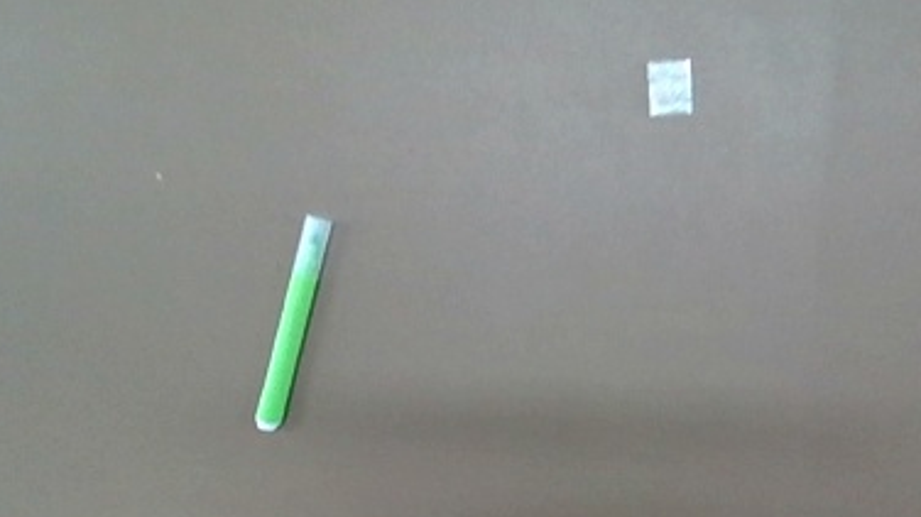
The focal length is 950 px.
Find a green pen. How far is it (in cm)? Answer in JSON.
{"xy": [319, 229], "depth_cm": 55.0}
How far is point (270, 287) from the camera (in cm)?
55.9
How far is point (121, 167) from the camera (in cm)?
54.9
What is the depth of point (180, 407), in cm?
57.5
